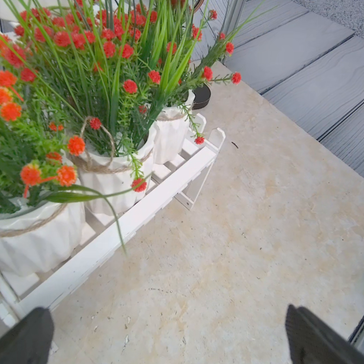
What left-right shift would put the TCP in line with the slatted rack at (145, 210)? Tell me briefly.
About 16 mm left.
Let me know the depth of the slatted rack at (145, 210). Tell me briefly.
About 264 mm from the camera.
